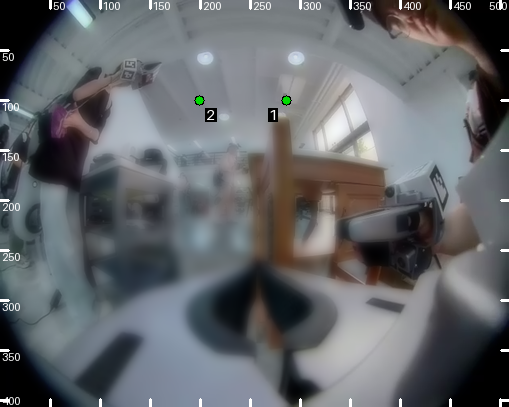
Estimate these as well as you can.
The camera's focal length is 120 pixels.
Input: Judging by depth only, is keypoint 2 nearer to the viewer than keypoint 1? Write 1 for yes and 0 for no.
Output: 0
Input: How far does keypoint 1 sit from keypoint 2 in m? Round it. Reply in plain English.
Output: approx 4.6 meters
